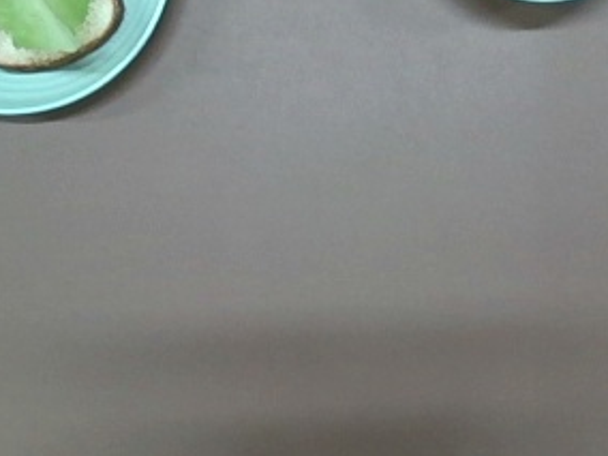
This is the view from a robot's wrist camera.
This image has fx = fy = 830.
what depth is point [493, 429] at
Use millimeters. No need to be exact. Use a full sentence.
Answer:
The range from the camera to point [493, 429] is 529mm.
Not the pixel distance, the real one: how far is point [174, 305] from point [313, 412]? Use millimeters. No need to be exact. Use a full sentence.
Answer:
A string stretched from point [174, 305] to point [313, 412] would measure 112mm.
Is it more than 1200mm from the camera to point [174, 305]?
Answer:
no
What's the camera's distance to point [1, 105]? Use millimeters. No need to be exact. Use a full sentence.
Answer:
The depth of point [1, 105] is 514mm.
How far is point [589, 16] located from point [493, 429]? Use millimeters. No need to be exact. Use a full sentence.
Answer:
Point [589, 16] and point [493, 429] sit about 269mm from each other.
